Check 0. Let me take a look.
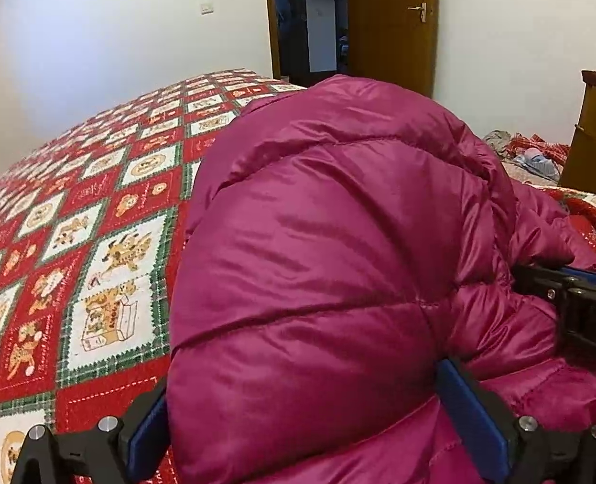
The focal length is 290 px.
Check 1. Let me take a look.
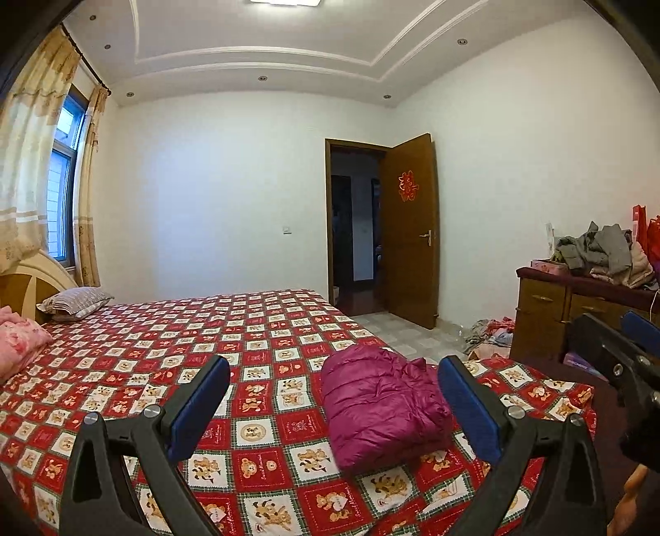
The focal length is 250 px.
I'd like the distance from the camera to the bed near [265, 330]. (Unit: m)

~0.990 meters

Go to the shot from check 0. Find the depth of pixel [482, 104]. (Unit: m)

~1.541 meters

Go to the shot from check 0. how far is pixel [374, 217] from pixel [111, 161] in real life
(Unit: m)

~0.403 meters

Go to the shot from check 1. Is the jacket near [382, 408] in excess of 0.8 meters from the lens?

Nope

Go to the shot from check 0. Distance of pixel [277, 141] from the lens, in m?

~0.116 meters

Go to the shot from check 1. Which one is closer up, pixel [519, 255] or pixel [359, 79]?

Pixel [519, 255]

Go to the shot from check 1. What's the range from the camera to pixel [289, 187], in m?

~2.475 meters

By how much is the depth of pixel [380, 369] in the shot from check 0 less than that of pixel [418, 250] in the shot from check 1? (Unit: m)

2.477 meters

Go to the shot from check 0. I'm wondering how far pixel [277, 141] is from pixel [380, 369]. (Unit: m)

~0.093 meters

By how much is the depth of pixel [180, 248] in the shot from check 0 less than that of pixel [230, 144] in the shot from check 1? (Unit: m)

1.945 meters

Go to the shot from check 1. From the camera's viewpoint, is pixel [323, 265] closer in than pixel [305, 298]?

Nope

